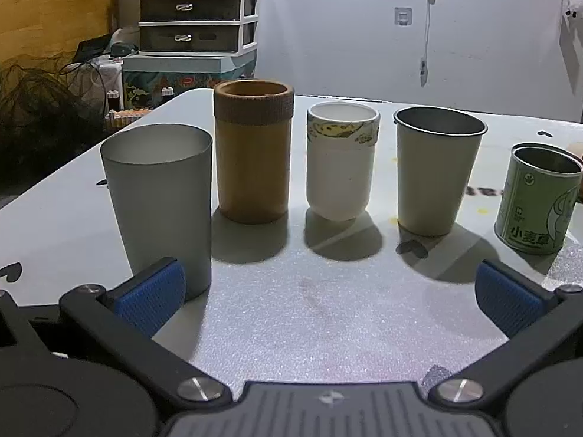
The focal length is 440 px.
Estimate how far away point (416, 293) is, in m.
0.313
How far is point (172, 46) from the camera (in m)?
1.199
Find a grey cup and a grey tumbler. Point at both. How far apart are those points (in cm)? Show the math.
Grey cup: pixel (437, 142), depth ~ 34.5 cm
Grey tumbler: pixel (159, 169), depth ~ 24.3 cm
Difference in the image plane ~ 18.6 cm
Depth difference = 34.5 - 24.3 = 10.2 cm
Total distance = sqrt(difference in the image plane**2 + depth difference**2) = sqrt(18.6**2 + 10.2**2) = 21.2 cm
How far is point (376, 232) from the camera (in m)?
0.393
